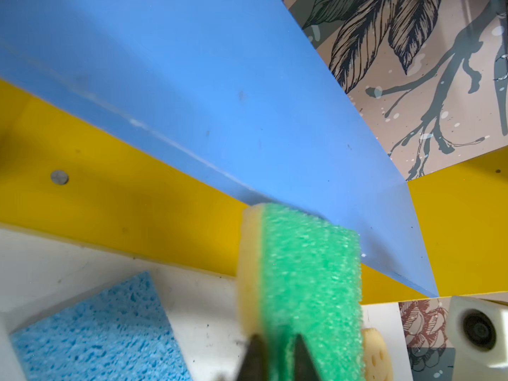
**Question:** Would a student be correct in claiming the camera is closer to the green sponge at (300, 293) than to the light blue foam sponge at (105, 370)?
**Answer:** yes

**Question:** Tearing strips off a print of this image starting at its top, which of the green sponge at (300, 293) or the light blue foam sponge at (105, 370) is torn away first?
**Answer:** the green sponge

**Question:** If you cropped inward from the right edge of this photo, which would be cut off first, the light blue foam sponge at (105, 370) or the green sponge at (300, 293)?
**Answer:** the green sponge

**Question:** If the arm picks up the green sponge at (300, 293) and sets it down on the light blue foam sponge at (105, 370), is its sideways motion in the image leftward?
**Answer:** yes

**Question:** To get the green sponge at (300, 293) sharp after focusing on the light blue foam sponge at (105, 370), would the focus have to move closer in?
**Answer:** yes

